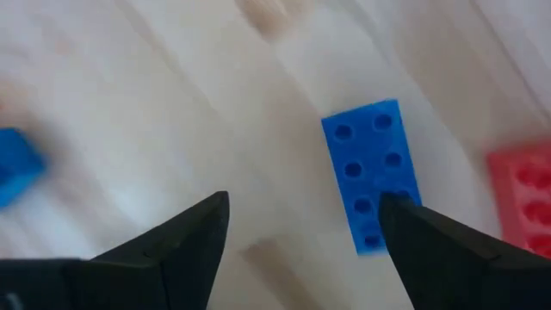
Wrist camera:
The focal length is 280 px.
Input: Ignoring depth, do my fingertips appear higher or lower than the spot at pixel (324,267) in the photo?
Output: higher
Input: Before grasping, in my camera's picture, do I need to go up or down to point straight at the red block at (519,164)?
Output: up
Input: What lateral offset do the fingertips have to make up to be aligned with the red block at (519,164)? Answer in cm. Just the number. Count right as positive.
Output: 8.9
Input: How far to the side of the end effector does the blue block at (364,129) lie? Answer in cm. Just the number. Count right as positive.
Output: 2.3
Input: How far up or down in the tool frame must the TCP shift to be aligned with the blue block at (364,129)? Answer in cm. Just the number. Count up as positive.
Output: 2.7
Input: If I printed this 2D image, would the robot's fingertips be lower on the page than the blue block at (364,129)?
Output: yes
